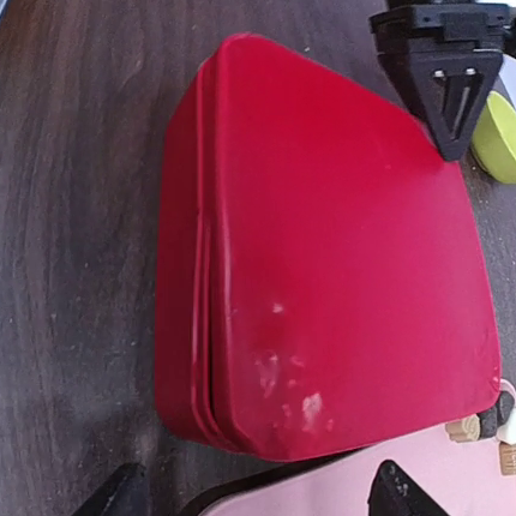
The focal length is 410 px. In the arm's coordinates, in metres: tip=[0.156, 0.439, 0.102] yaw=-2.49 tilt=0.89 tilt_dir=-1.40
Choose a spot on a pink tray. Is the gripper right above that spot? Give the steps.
Pink tray: pixel (311, 514)
Where the gripper would land: (157, 450)
Error right in the image ~ 0.082 m
Error up in the image ~ -0.041 m
Image right, in the arm's axes = (cos(yaw), sin(yaw)) = (cos(-2.49), sin(-2.49)) = (-0.795, -0.606)
Image up, in the arm's axes = (-sin(yaw), cos(yaw)) = (0.606, -0.795)
Move = error right * image right + error up * image up = 0.082 * (-0.795, -0.606) + (-0.041) * (0.606, -0.795) = (-0.090, -0.017) m
New position = tip + move = (0.156, 0.439) + (-0.090, -0.017) = (0.066, 0.422) m
Distance to move = sqrt((-0.090)**2 + (-0.017)**2) = 0.092 m
Lined up (within 0.02 m)? 0.092 >= 0.02, so no
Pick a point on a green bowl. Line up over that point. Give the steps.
Green bowl: pixel (505, 154)
Where the gripper would land: (157, 450)
Error right in the image ~ 0.318 m
Error up in the image ~ 0.243 m
Image right, in the arm's axes = (cos(yaw), sin(yaw)) = (cos(-2.49), sin(-2.49)) = (-0.795, -0.606)
Image up, in the arm's axes = (-sin(yaw), cos(yaw)) = (0.606, -0.795)
Move = error right * image right + error up * image up = 0.318 * (-0.795, -0.606) + 0.243 * (0.606, -0.795) = (-0.106, -0.386) m
New position = tip + move = (0.156, 0.439) + (-0.106, -0.386) = (0.050, 0.053) m
Distance to move = sqrt((-0.106)**2 + (-0.386)**2) = 0.400 m
Lined up already (within 0.02 m)? 0.400 >= 0.02, so no
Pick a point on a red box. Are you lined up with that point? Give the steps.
Red box: pixel (324, 307)
Where the gripper would land: (157, 450)
Error right in the image ~ 0.040 m
Error up in the image ~ 0.055 m
Image right, in the arm's axes = (cos(yaw), sin(yaw)) = (cos(-2.49), sin(-2.49)) = (-0.795, -0.606)
Image up, in the arm's axes = (-sin(yaw), cos(yaw)) = (0.606, -0.795)
Move = error right * image right + error up * image up = 0.040 * (-0.795, -0.606) + 0.055 * (0.606, -0.795) = (0.002, -0.068) m
New position = tip + move = (0.156, 0.439) + (0.002, -0.068) = (0.158, 0.371) m
Distance to move = sqrt(0.002**2 + (-0.068)**2) = 0.068 m
Lined up (within 0.02 m)? 0.068 >= 0.02, so no
